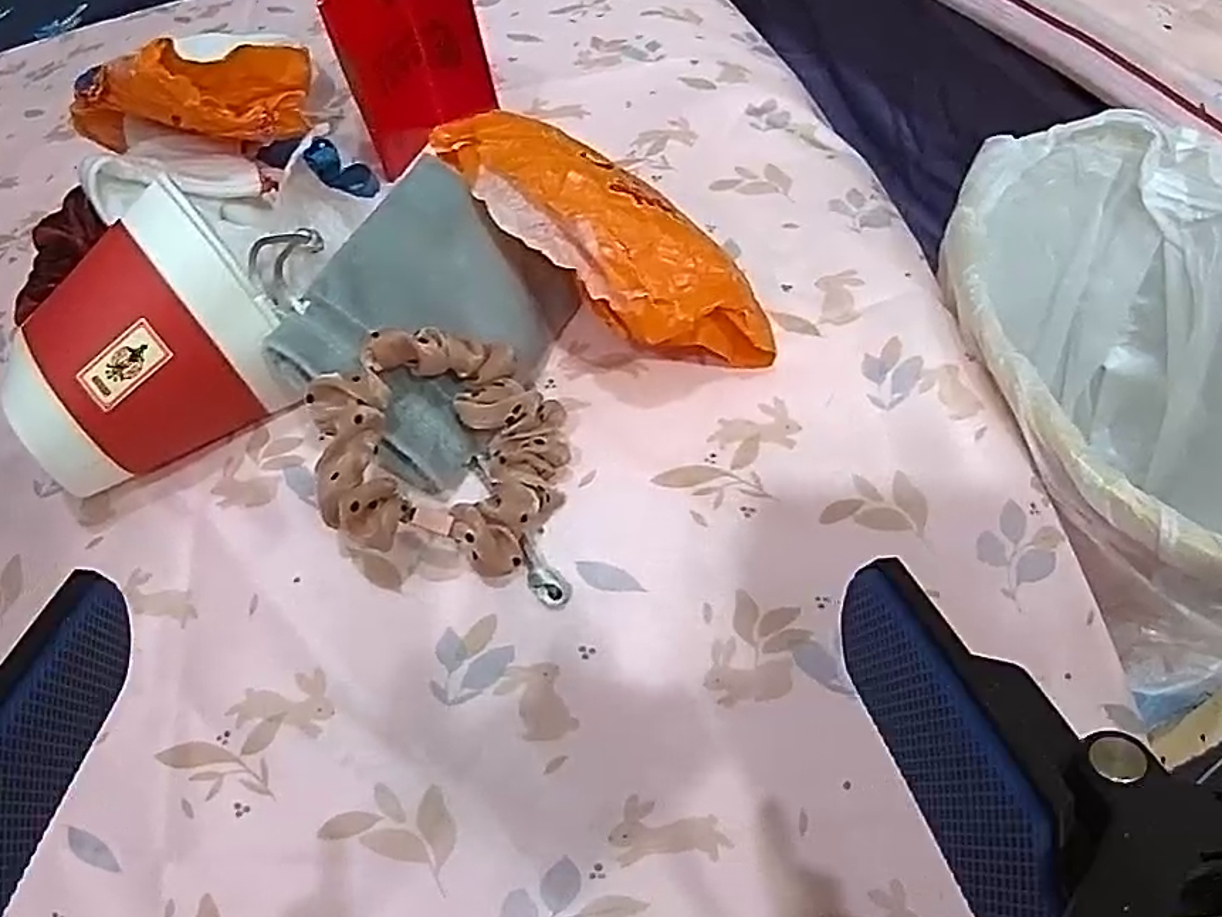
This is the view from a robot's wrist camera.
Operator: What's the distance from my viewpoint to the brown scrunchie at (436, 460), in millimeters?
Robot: 259 mm
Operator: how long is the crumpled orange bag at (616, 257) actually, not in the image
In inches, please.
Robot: 5.3 in
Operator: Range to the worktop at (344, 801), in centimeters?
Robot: 20.2 cm
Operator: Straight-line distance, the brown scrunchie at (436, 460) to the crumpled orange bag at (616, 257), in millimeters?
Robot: 82 mm
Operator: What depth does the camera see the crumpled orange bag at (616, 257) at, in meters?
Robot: 0.268 m
